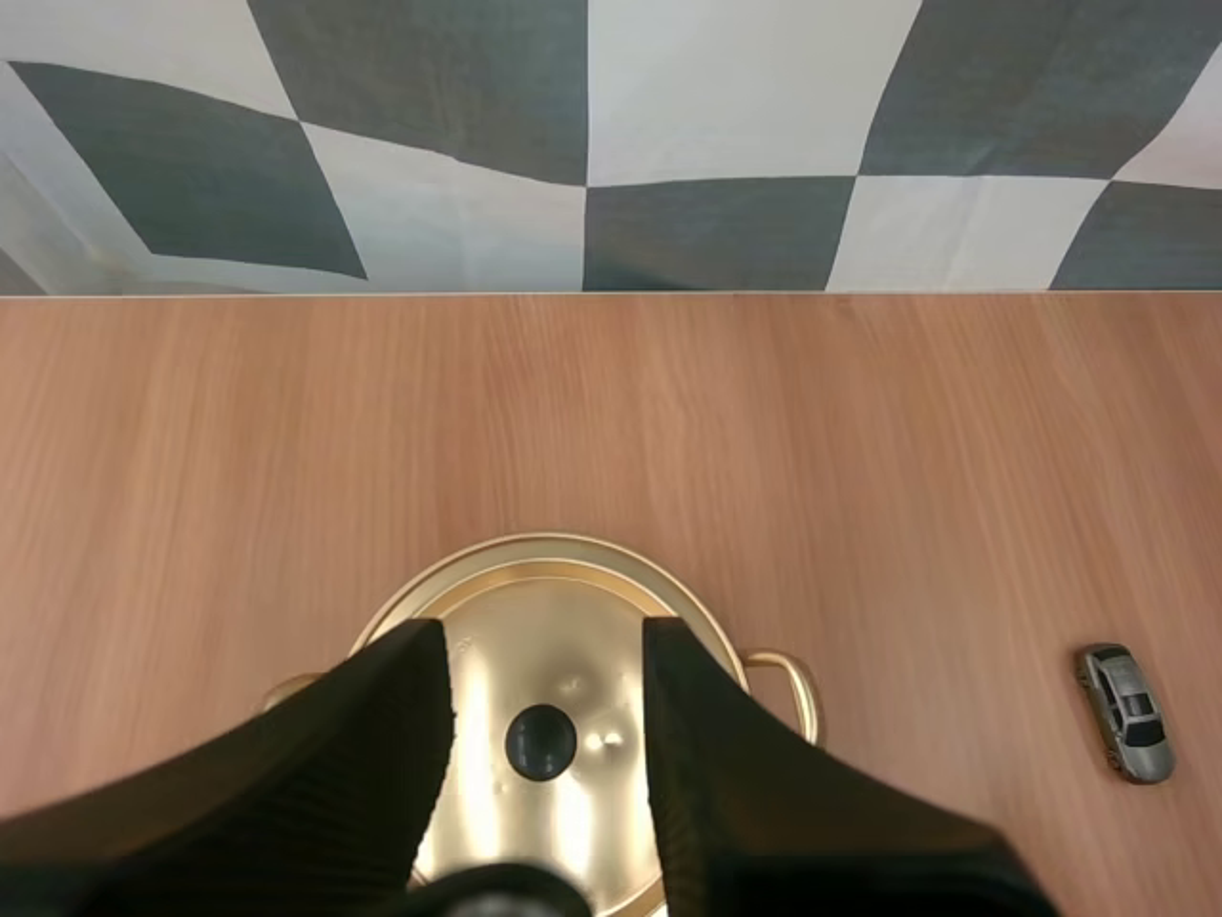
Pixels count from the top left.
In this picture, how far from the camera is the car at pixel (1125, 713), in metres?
The depth is 0.37m.
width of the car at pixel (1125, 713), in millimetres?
29mm wide.
